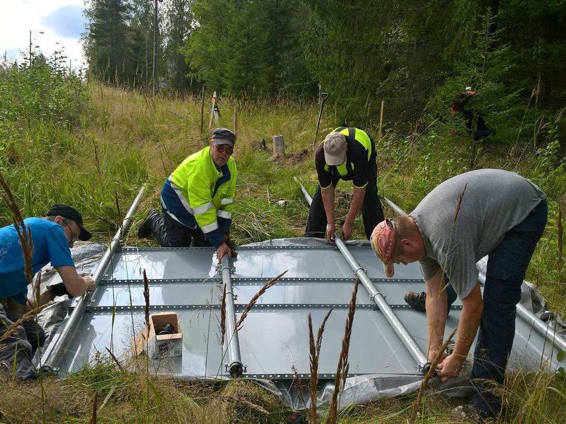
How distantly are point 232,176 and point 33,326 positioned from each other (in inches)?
88.5

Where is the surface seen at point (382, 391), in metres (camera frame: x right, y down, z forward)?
(0.54, 0.98, 2.64)

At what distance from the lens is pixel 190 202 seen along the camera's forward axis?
4.40m

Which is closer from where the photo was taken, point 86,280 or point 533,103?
point 86,280

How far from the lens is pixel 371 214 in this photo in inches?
205

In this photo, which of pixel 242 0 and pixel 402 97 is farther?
pixel 242 0

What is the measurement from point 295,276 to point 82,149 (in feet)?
14.6

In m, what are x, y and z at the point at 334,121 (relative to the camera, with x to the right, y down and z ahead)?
(1.07, -1.89, 10.12)

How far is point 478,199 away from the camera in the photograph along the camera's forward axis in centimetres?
233

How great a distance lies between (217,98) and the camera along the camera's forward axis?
14448 mm

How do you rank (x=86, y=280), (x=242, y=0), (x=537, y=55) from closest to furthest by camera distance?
(x=86, y=280), (x=537, y=55), (x=242, y=0)

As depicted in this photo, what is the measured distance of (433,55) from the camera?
9.04 meters

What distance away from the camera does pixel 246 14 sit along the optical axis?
1632 cm

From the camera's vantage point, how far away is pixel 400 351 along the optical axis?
124 inches

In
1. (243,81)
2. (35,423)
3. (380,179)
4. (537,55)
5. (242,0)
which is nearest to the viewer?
(35,423)

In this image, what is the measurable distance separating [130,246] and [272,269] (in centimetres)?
166

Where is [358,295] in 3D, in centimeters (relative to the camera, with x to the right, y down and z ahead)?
(61, 68, 395)

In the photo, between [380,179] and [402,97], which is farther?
[402,97]

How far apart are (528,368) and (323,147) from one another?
2.62 meters

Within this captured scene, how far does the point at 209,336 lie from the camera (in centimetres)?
304

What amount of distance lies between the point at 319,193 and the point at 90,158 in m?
3.53

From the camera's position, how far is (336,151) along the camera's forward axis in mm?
4320

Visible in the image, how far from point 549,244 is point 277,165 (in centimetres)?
493
